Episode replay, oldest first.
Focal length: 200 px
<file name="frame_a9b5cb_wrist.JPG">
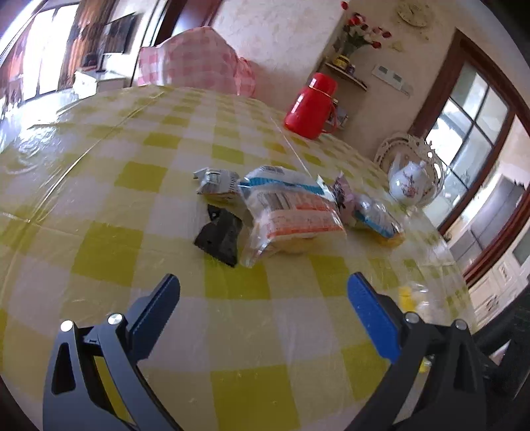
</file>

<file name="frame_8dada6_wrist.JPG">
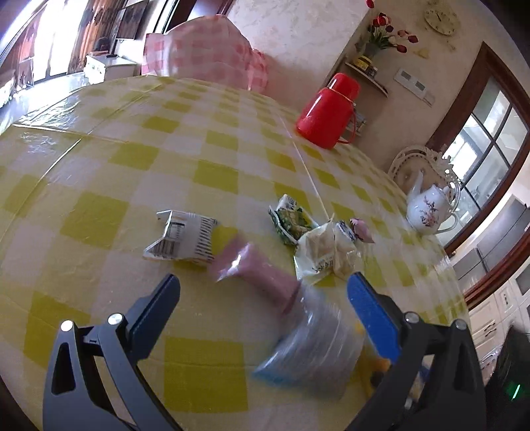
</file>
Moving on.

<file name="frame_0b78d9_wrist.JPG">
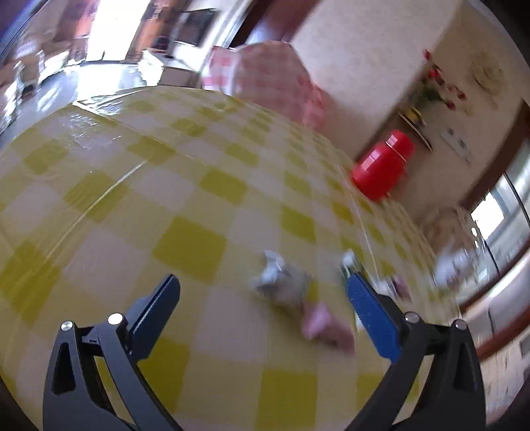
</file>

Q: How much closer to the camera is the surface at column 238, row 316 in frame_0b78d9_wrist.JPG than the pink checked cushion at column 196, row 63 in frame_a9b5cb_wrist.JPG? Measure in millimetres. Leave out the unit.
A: 708
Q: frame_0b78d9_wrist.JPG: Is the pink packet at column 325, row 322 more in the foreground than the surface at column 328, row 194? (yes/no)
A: Yes
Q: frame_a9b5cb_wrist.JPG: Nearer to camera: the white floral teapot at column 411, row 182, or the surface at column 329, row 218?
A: surface at column 329, row 218
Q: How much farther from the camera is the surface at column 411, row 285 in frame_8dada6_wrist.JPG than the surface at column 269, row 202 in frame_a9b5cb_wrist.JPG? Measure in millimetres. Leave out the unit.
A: 105
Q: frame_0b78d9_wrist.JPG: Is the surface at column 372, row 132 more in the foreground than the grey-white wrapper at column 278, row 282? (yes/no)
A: No
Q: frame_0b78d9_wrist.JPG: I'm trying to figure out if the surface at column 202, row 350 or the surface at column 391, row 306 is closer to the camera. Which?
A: surface at column 391, row 306
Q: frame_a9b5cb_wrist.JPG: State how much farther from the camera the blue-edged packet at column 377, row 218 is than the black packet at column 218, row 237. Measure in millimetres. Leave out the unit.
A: 101
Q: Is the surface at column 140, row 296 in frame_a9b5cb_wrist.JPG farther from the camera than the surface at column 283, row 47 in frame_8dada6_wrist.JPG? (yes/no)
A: No
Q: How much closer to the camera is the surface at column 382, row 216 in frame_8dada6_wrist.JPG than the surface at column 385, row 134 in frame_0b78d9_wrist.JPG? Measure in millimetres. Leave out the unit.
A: 601
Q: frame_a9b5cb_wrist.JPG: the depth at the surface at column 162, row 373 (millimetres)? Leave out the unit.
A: 87
